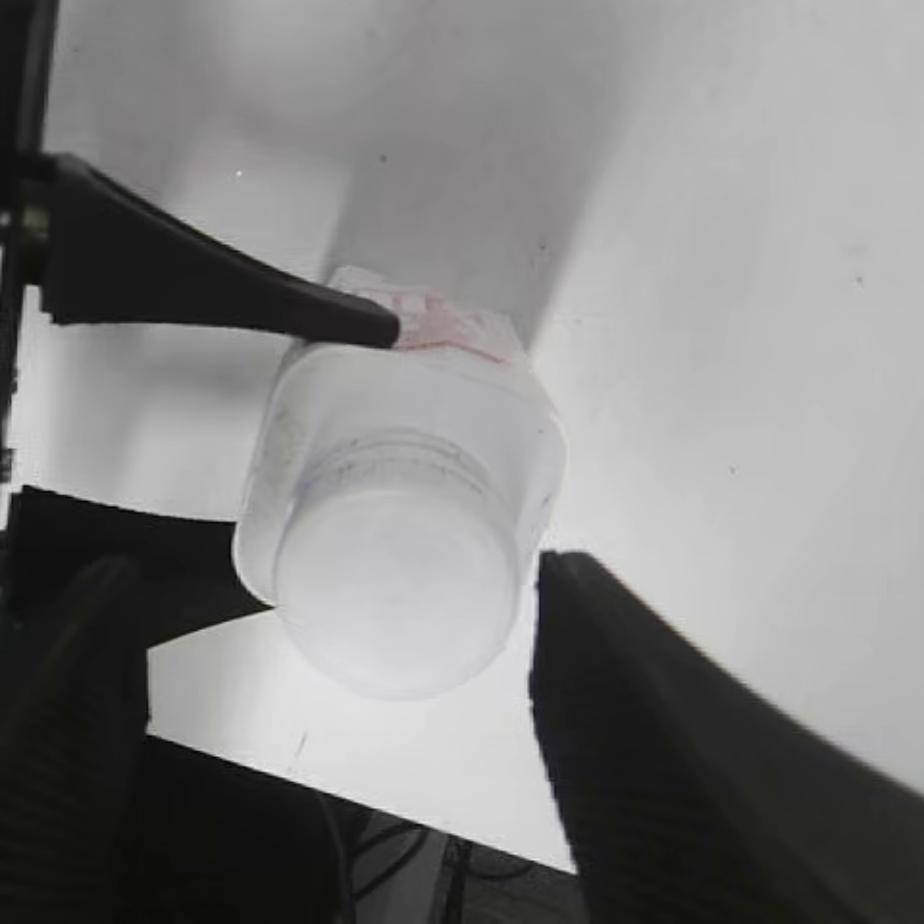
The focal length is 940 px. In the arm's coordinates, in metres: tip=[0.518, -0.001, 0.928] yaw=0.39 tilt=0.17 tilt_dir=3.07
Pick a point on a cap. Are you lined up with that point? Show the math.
Cap: pixel (397, 597)
Spot straight below the gripper: (364, 535)
Gap right in the image: about 0.006 m
Gap up in the image: about -0.010 m
Image right, in the arm's axes = (cos(yaw), sin(yaw)) = (cos(0.39), sin(0.39)) = (0.925, 0.380)
Image up, in the arm's axes = (-sin(yaw), cos(yaw)) = (-0.380, 0.925)
Move = gap right * image right + gap up * image up = 0.006 * (0.925, 0.380) + (-0.010) * (-0.380, 0.925) = (0.009, -0.007) m
Target = tip + move = (0.518, -0.001) + (0.009, -0.007) = (0.527, -0.008) m
Distance to move = sqrt(0.009^2 + (-0.007)^2) = 0.011 m
Lined up (within 0.02 m)? 0.011 < 0.02, so yes
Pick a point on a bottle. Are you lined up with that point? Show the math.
Bottle: pixel (405, 434)
Spot straight below the gripper: (364, 535)
Gap right in the image: about 0.005 m
Gap up in the image: about 0.009 m
Image right, in the arm's axes = (cos(yaw), sin(yaw)) = (cos(0.39), sin(0.39)) = (0.925, 0.380)
Image up, in the arm's axes = (-sin(yaw), cos(yaw)) = (-0.380, 0.925)
Move = gap right * image right + gap up * image up = 0.005 * (0.925, 0.380) + 0.009 * (-0.380, 0.925) = (0.001, 0.010) m
Target = tip + move = (0.518, -0.001) + (0.001, 0.010) = (0.519, 0.009) m
Distance to move = sqrt(0.001^2 + 0.010^2) = 0.010 m
Lined up (within 0.02 m)? 0.010 < 0.02, so yes
